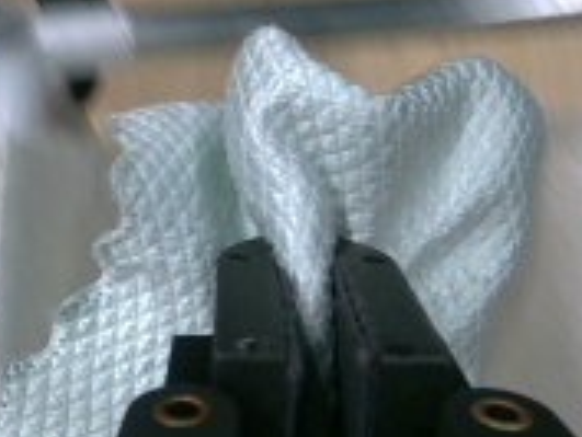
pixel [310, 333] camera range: 9.5 centimetres
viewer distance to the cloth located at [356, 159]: 12.9 centimetres
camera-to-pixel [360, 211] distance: 12.9 centimetres
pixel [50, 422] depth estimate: 9.4 centimetres
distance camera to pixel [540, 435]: 6.7 centimetres
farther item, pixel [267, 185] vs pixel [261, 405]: Pixel [267, 185]
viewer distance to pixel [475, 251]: 15.1 centimetres
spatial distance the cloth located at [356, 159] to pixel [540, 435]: 7.0 centimetres
